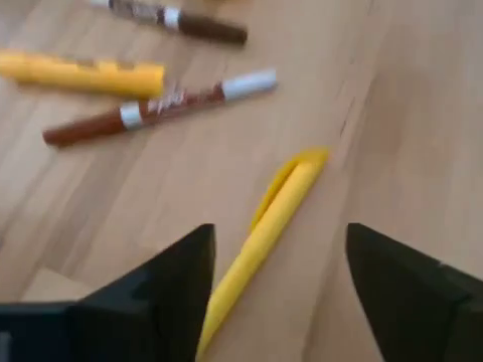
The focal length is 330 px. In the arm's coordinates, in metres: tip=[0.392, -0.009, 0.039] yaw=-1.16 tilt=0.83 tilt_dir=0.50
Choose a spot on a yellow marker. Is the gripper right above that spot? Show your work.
Yellow marker: at (267, 226)
Going straight down, the gripper lands at: (285, 270)
Offset right in the picture ≈ -0.007 m
Offset up in the picture ≈ 0.018 m
Picture right, in the arm's axes = (cos(yaw), sin(yaw)) = (cos(-1.16), sin(-1.16)) = (0.399, -0.917)
Picture up, in the arm's axes = (-sin(yaw), cos(yaw)) = (0.917, 0.399)
Move = offset right × picture right + offset up × picture up = -0.007 × (0.399, -0.917) + 0.018 × (0.917, 0.399) = (0.014, 0.014) m
Target = tip + move = (0.392, -0.009) + (0.014, 0.014) = (0.406, 0.005) m
Length of the move = √(0.014² + 0.014²) = 0.01980 m
Lined up (within 0.02 m)? 0.01980 < 0.02, so yes
